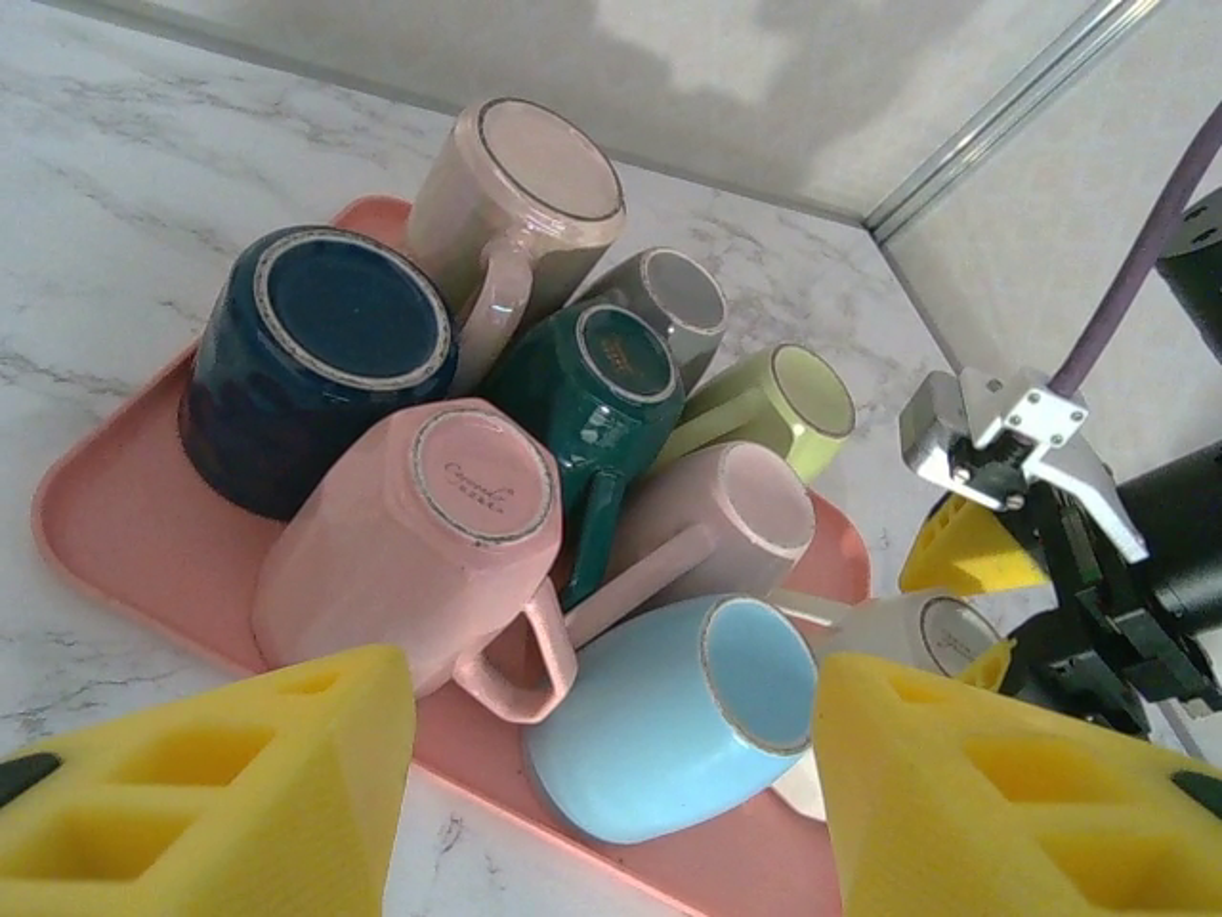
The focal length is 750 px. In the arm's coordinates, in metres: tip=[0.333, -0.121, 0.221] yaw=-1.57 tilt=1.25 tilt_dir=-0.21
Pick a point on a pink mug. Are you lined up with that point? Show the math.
Pink mug: at (422, 545)
Where the gripper would land, going straight down: (263, 890)
Gap right in the picture ≈ -0.001 m
Gap up in the picture ≈ 0.072 m
Picture right, in the arm's axes = (cos(yaw), sin(yaw)) = (cos(-1.57), sin(-1.57)) = (0.001, -1.000)
Picture up, in the arm's axes = (-sin(yaw), cos(yaw)) = (1.000, 0.001)
Move = gap right × picture right + gap up × picture up = -0.001 × (0.001, -1.000) + 0.072 × (1.000, 0.001) = (0.072, 0.001) m
Target = tip + move = (0.333, -0.121) + (0.072, 0.001) = (0.405, -0.120) m
Length of the move = √(0.072² + 0.001²) = 0.072 m
Lined up (within 0.02 m)? 0.072 ≥ 0.02, so no
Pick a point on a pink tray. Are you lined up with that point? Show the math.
Pink tray: at (128, 526)
Where the gripper would land, going straight down: (263, 890)
Gap right in the picture ≈ -0.079 m
Gap up in the picture ≈ 0.107 m
Picture right, in the arm's axes = (cos(yaw), sin(yaw)) = (cos(-1.57), sin(-1.57)) = (0.001, -1.000)
Picture up, in the arm's axes = (-sin(yaw), cos(yaw)) = (1.000, 0.001)
Move = gap right × picture right + gap up × picture up = -0.079 × (0.001, -1.000) + 0.107 × (1.000, 0.001) = (0.107, 0.079) m
Target = tip + move = (0.333, -0.121) + (0.107, 0.079) = (0.440, -0.042) m
Length of the move = √(0.107² + 0.079²) = 0.133 m
Lined up (within 0.02 m)? 0.133 ≥ 0.02, so no
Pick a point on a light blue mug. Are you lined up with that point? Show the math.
Light blue mug: at (680, 721)
Where the gripper would land, going straight down: (263, 890)
Gap right in the picture ≈ 0.100 m
Gap up in the picture ≈ 0.048 m
Picture right, in the arm's axes = (cos(yaw), sin(yaw)) = (cos(-1.57), sin(-1.57)) = (0.001, -1.000)
Picture up, in the arm's axes = (-sin(yaw), cos(yaw)) = (1.000, 0.001)
Move = gap right × picture right + gap up × picture up = 0.100 × (0.001, -1.000) + 0.048 × (1.000, 0.001) = (0.048, -0.100) m
Target = tip + move = (0.333, -0.121) + (0.048, -0.100) = (0.381, -0.221) m
Length of the move = √(0.048² + (-0.100)²) = 0.111 m
Lined up (within 0.02 m)? 0.111 ≥ 0.02, so no
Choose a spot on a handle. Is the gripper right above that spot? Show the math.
Handle: at (520, 705)
Where the gripper would land, going straight down: (263, 890)
Gap right in the picture ≈ 0.072 m
Gap up in the picture ≈ 0.067 m
Picture right, in the arm's axes = (cos(yaw), sin(yaw)) = (cos(-1.57), sin(-1.57)) = (0.001, -1.000)
Picture up, in the arm's axes = (-sin(yaw), cos(yaw)) = (1.000, 0.001)
Move = gap right × picture right + gap up × picture up = 0.072 × (0.001, -1.000) + 0.067 × (1.000, 0.001) = (0.067, -0.072) m
Target = tip + move = (0.333, -0.121) + (0.067, -0.072) = (0.400, -0.193) m
Length of the move = √(0.067² + (-0.072)²) = 0.098 m
Lined up (within 0.02 m)? 0.098 ≥ 0.02, so no
